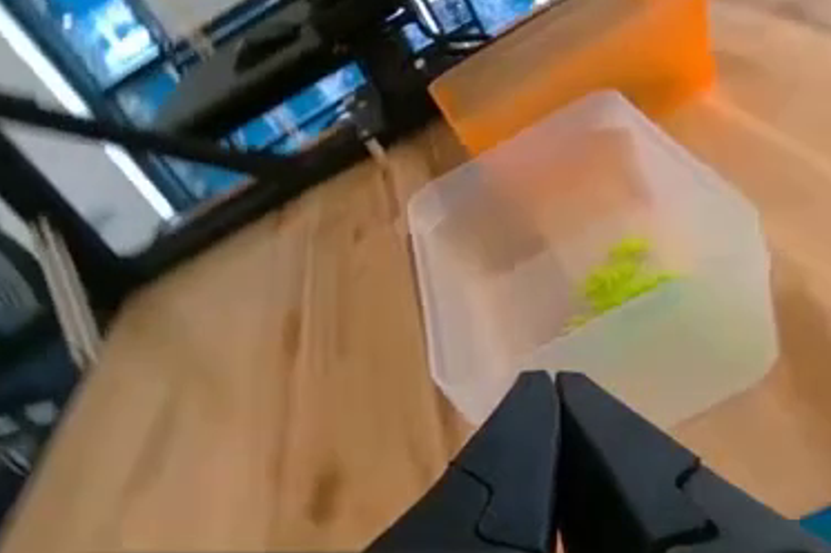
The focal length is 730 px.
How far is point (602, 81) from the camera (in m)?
0.457
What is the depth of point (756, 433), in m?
0.257
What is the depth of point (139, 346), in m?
0.620
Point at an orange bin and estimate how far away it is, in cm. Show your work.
Location: (620, 36)
Opposite edges: (465, 142), (705, 2)
Apparent span = √((705 − 465)² + (142 − 2)²) = 278 px
True span ≈ 17.2 cm
Distance from the camera = focal length × true span ÷ apparent span = 730 × 17.2 ÷ 278 = 45.2 cm
